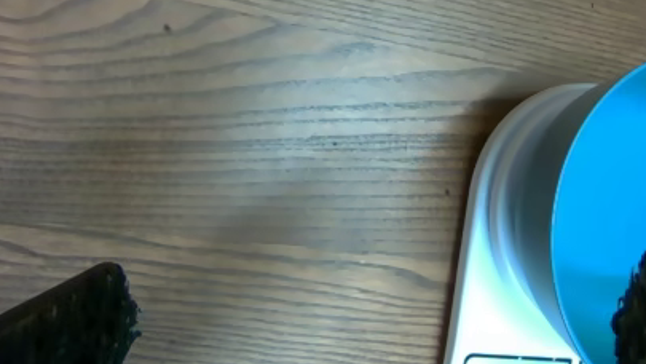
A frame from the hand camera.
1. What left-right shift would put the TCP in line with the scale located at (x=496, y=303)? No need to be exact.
Right 6 centimetres
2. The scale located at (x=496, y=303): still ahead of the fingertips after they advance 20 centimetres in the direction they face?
No
